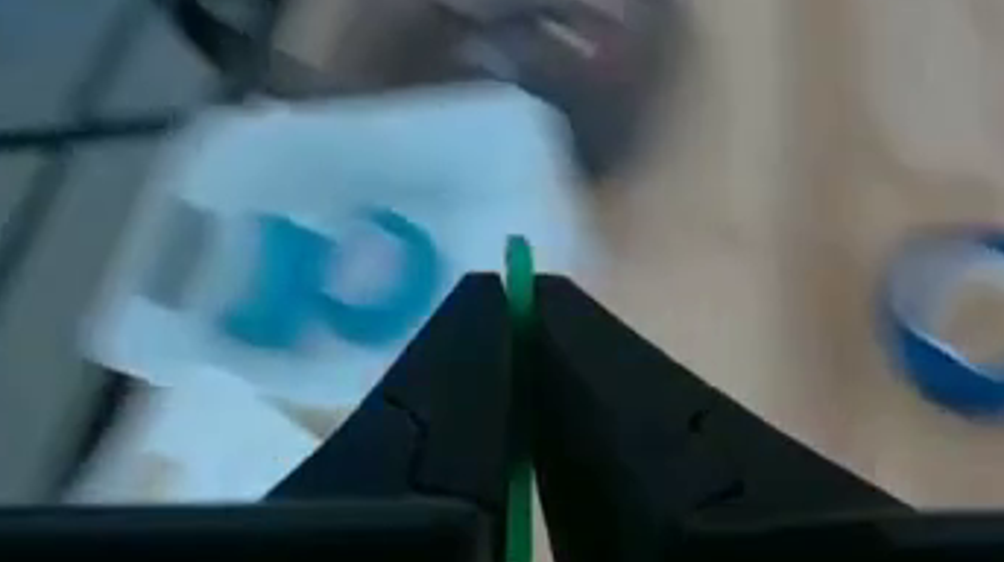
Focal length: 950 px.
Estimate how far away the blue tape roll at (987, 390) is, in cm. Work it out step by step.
True size ~ 6.6 cm
Opposite edges: (989, 229), (989, 417)
Size in pixels = 417 - 229 = 188 px
Distance = focal length * true size / size in pixels = 950 * 6.6 / 188 = 33.4 cm
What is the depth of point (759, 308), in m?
0.39
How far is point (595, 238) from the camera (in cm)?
43.5
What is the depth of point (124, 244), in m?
1.94
